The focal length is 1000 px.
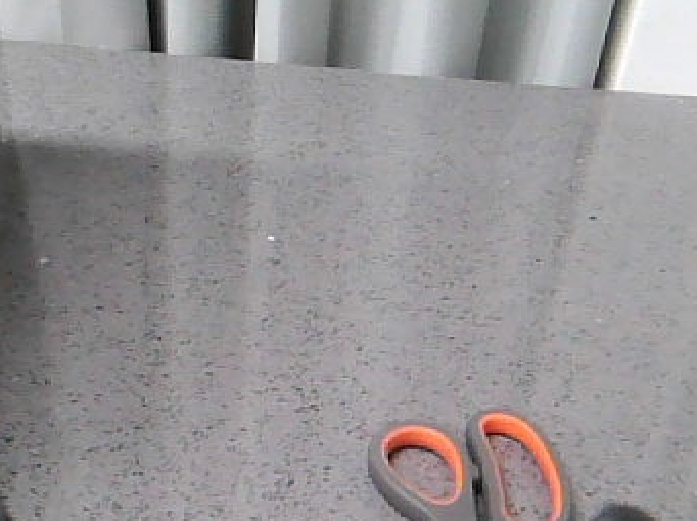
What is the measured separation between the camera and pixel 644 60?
74.0 cm

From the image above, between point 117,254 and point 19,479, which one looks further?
point 117,254

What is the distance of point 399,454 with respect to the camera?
16.07 inches

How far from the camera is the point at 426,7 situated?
722 millimetres

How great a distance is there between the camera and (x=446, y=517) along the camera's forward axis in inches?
14.48

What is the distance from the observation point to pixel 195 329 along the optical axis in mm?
463

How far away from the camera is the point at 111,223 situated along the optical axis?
0.54 m

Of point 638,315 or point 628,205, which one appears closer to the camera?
point 638,315

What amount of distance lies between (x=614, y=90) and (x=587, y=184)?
0.15 meters

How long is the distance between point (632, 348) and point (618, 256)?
8.4cm

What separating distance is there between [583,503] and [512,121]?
13.77 inches

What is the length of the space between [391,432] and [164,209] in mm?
215

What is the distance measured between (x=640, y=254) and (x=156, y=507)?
0.32 m

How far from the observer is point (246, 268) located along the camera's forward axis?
0.51 metres

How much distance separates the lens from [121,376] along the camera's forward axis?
1.411 feet

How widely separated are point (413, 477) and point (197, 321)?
0.13 metres

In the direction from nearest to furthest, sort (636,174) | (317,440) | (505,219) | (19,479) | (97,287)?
(19,479), (317,440), (97,287), (505,219), (636,174)

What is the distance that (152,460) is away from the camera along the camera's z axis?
39.1cm

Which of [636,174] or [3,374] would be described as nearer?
[3,374]

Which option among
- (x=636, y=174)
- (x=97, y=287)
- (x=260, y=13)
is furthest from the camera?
(x=260, y=13)

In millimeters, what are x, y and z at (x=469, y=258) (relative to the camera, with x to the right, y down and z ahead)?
(65, -1, 539)

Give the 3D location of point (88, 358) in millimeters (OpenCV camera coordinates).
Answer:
(-115, 43, 438)

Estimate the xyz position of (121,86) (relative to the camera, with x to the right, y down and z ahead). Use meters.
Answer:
(-0.154, -0.117, 0.678)
